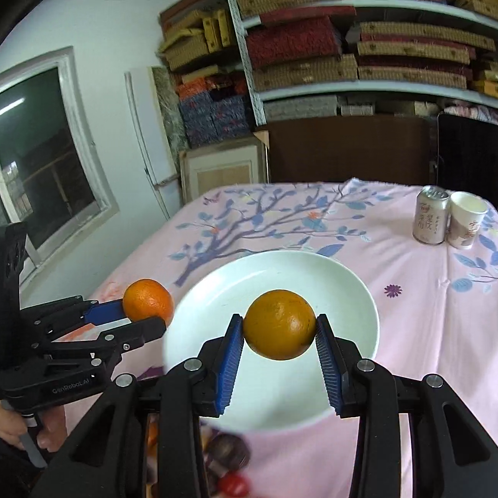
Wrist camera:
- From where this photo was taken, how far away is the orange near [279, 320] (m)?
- 0.106 m
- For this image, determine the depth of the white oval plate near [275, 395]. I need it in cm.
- 21.7 cm
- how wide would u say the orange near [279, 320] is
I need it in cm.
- 3.5 cm
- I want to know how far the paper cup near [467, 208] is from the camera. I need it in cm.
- 28.9 cm
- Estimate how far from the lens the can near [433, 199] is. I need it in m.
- 0.318 m
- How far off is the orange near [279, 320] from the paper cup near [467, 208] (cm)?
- 37.3 cm
